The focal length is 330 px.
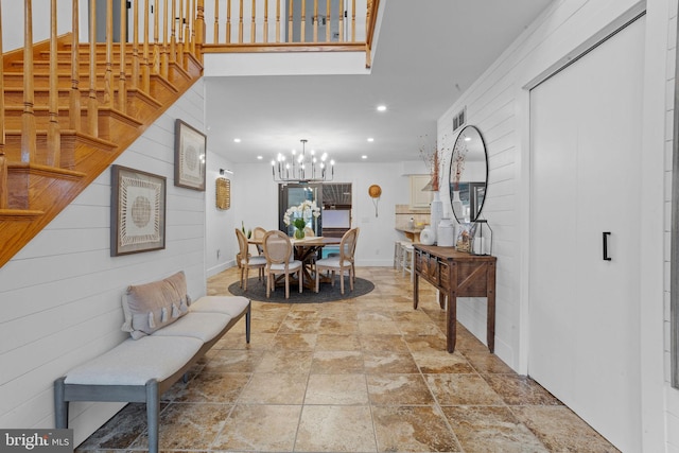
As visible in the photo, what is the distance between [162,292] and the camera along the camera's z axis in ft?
6.97

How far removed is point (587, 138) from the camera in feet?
5.85

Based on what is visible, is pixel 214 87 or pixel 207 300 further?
pixel 214 87

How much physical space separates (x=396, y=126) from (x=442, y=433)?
385 centimetres

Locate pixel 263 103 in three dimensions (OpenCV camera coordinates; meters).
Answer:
(-0.86, -1.40, 3.70)

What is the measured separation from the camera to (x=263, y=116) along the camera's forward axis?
4.16 metres

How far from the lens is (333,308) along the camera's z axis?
4082 millimetres

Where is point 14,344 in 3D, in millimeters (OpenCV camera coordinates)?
(-1281, 464, 1286)

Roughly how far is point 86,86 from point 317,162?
491 cm

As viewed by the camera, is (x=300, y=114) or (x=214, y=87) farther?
(x=300, y=114)

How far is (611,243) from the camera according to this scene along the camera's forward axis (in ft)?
5.32

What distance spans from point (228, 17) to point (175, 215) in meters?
1.96

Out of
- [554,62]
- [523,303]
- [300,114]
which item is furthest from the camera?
[300,114]

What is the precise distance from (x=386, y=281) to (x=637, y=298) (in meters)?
4.36

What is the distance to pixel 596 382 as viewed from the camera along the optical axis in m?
1.72

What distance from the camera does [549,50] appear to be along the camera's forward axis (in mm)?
2016

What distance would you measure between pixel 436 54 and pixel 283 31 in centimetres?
328

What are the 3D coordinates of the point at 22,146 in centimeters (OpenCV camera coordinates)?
(-131, -33, 135)

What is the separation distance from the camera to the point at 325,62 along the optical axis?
118 inches

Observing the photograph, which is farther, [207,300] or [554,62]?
[207,300]

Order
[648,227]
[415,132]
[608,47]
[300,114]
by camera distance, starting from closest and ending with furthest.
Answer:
1. [648,227]
2. [608,47]
3. [300,114]
4. [415,132]

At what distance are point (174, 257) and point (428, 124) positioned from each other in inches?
142

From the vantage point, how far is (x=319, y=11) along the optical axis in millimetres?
5648
